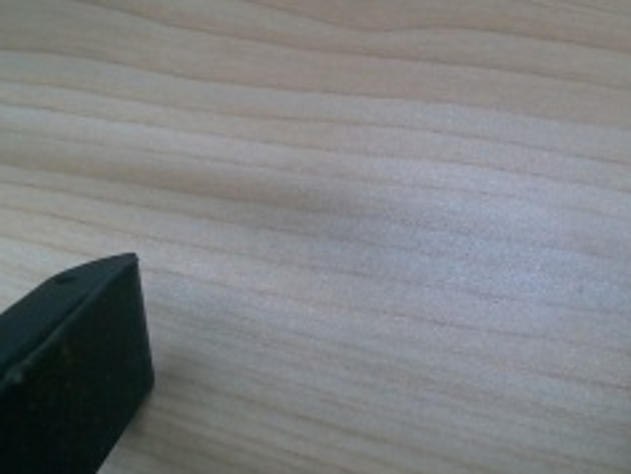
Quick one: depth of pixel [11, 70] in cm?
12

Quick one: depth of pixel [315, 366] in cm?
9

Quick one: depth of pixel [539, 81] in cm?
11

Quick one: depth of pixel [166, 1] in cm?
13

